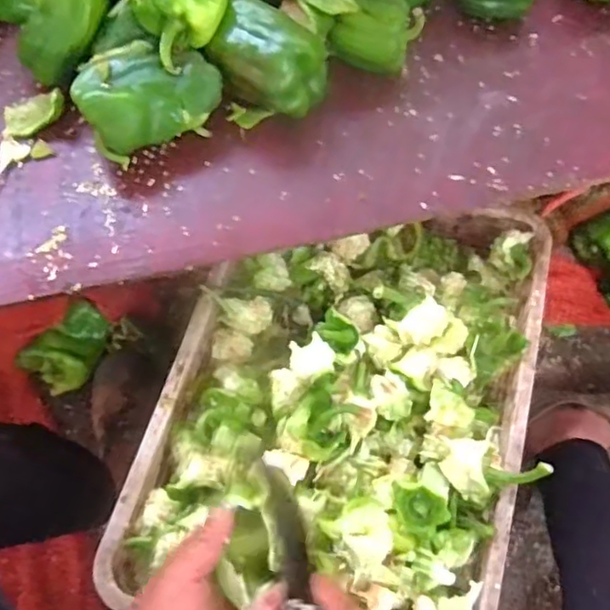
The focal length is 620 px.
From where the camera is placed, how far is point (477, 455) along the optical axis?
0.562 m

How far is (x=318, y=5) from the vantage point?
64.4cm

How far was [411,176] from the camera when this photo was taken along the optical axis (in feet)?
2.131

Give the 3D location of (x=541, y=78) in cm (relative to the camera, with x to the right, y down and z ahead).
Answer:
(27.3, -25.9, 71.3)

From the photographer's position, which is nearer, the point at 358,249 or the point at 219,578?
the point at 219,578

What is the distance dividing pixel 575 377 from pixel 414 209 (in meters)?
0.463

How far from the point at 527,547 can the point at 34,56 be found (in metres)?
0.828

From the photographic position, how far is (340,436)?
579 mm

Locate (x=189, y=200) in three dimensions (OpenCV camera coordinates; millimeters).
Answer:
(-114, -103, 629)

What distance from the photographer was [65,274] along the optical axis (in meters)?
0.583

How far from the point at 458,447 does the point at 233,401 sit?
22.5 cm

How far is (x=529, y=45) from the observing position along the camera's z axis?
72.5 centimetres

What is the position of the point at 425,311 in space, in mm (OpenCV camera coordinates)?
(121, 7, 611)

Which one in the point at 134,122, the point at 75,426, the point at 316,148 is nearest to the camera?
the point at 134,122

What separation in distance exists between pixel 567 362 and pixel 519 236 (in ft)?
1.038

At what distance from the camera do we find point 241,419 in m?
0.599

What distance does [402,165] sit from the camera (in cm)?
65.6

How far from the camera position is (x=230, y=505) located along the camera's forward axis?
18.14 inches

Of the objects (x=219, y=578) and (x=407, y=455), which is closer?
(x=219, y=578)

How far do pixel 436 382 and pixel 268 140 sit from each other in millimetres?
305

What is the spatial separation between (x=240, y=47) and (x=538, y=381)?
0.641 m

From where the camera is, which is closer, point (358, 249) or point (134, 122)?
point (134, 122)

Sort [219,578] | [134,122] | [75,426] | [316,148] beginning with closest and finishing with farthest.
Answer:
[219,578] < [134,122] < [316,148] < [75,426]
